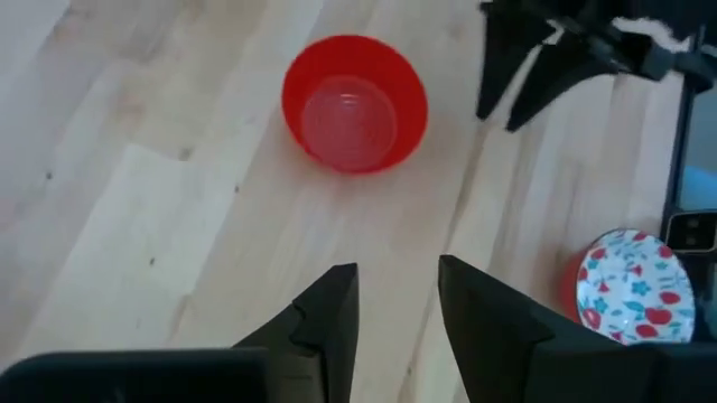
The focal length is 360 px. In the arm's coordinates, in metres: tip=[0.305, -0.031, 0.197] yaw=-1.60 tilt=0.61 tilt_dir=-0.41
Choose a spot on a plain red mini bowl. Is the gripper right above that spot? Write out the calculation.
Plain red mini bowl: at (354, 103)
Going straight down, the gripper lands at: (313, 277)
Gap right in the picture ≈ 0.031 m
Gap up in the picture ≈ 0.157 m
Picture right, in the arm's axes = (cos(yaw), sin(yaw)) = (cos(-1.60), sin(-1.60)) = (-0.029, -1.000)
Picture up, in the arm's axes = (-sin(yaw), cos(yaw)) = (1.000, -0.029)
Move = gap right · picture right + gap up · picture up = 0.031 · (-0.029, -1.000) + 0.157 · (1.000, -0.029) = (0.156, -0.036) m
New position = tip + move = (0.305, -0.031) + (0.156, -0.036) = (0.461, -0.067) m
Length of the move = √(0.156² + (-0.036)²) = 0.160 m
Lined up (within 0.02 m)? 0.160 ≥ 0.02, so no
